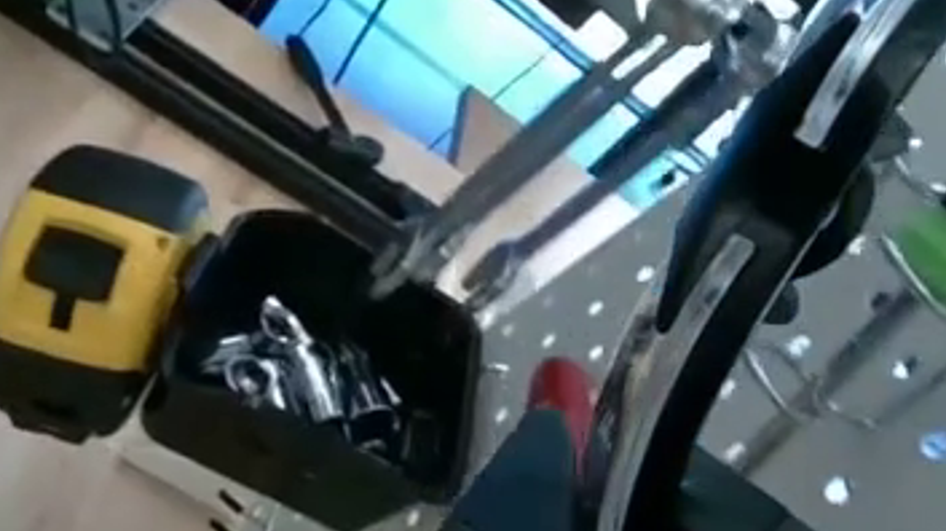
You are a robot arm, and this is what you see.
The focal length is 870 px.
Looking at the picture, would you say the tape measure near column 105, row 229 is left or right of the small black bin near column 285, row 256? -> Left
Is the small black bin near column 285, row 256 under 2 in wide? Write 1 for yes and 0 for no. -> 0
